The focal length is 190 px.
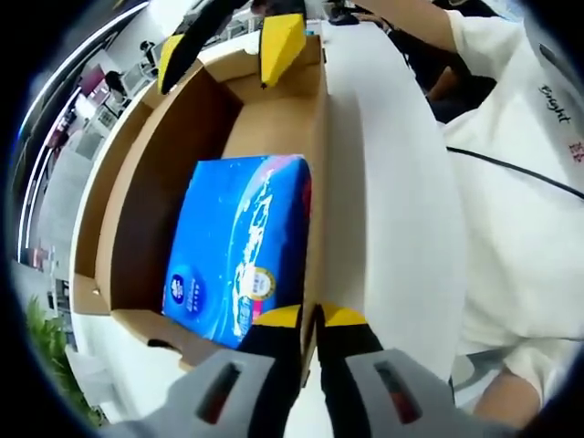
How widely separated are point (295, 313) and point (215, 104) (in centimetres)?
25.7

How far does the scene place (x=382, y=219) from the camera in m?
0.162

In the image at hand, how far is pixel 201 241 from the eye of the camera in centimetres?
11.7

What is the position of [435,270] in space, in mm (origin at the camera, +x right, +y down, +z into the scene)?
(117, 43, 139)

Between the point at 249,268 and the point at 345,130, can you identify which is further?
the point at 345,130

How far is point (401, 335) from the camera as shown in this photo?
0.421 feet

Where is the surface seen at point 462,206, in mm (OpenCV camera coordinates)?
(163, -17, 149)

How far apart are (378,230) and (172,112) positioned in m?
0.235

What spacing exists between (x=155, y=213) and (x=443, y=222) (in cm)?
27.2

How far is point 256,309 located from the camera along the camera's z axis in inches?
3.90

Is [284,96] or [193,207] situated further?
[284,96]

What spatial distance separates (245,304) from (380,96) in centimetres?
28.2

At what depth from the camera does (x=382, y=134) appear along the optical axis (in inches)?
7.41

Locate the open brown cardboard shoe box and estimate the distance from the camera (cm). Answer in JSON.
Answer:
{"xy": [173, 137], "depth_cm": 15.1}

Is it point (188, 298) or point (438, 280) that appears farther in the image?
point (438, 280)

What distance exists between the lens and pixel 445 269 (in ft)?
0.449

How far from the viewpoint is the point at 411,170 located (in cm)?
17.0

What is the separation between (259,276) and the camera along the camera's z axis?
0.105 meters
